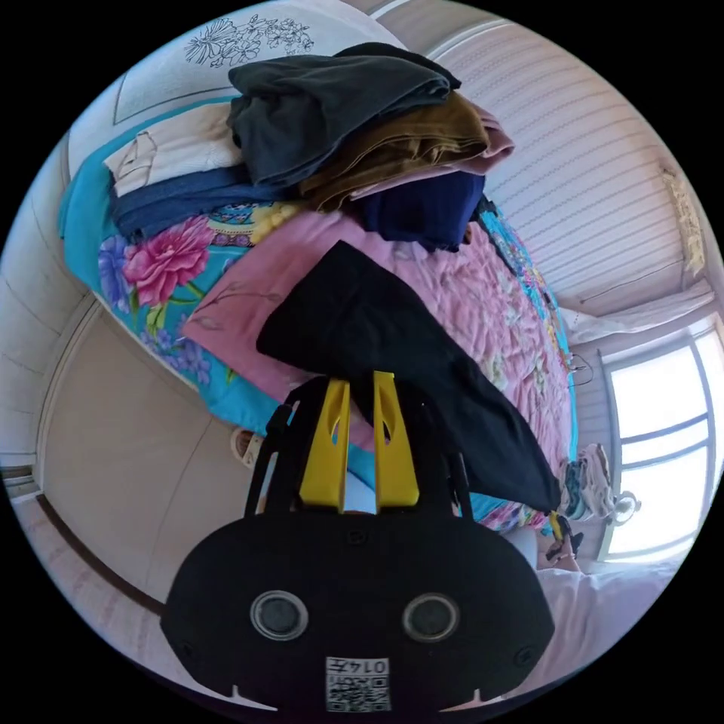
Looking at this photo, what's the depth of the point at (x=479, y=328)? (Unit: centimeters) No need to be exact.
38
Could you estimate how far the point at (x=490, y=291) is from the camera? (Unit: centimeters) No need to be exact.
49
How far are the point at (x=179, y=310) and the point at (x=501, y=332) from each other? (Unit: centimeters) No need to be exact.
63
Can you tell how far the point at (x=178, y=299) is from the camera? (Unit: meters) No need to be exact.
0.16
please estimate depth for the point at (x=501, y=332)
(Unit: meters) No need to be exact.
0.47
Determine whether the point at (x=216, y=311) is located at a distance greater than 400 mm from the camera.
No.
